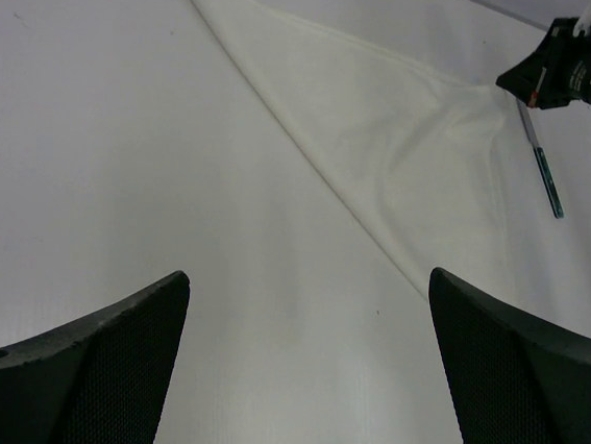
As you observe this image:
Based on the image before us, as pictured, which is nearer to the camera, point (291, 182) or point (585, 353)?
point (585, 353)

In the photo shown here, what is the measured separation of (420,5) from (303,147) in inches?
13.06

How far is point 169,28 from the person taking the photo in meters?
0.410

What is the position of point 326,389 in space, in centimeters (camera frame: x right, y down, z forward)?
(3.0, 15.9, 38.7)

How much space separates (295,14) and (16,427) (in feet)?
1.665

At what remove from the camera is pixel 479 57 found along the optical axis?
622mm

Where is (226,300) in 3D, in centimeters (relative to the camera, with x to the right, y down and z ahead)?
(-6.1, 7.0, 36.8)

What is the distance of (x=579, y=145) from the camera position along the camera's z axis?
2.247 feet

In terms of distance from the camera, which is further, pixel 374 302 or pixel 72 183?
pixel 374 302

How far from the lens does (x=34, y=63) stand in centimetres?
35.0

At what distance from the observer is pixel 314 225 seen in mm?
425

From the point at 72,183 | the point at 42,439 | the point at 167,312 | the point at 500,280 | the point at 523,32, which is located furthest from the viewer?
the point at 523,32

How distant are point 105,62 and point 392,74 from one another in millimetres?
341

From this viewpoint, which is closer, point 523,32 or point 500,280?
point 500,280

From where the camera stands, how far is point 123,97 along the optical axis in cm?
37.4

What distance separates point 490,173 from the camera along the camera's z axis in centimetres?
56.2

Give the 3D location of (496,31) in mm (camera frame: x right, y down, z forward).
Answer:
(334, -316, 660)

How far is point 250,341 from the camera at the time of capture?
36.8cm

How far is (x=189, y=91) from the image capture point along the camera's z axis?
40.3 centimetres

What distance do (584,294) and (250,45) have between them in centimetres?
58.7

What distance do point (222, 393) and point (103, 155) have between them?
227mm

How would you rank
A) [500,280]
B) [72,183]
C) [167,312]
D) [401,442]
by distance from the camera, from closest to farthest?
[167,312], [72,183], [401,442], [500,280]

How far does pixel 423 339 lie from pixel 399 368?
46 mm
